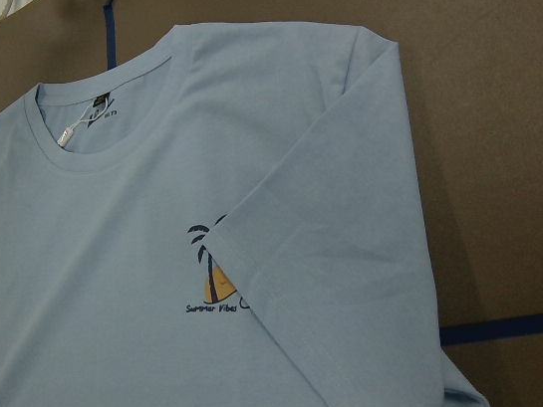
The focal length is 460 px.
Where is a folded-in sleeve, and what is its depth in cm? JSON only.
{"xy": [322, 249], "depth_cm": 30.1}
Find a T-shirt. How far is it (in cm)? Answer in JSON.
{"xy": [211, 262], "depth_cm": 33.5}
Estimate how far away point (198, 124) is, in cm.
37.2
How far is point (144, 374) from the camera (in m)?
0.333
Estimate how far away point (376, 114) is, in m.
0.308
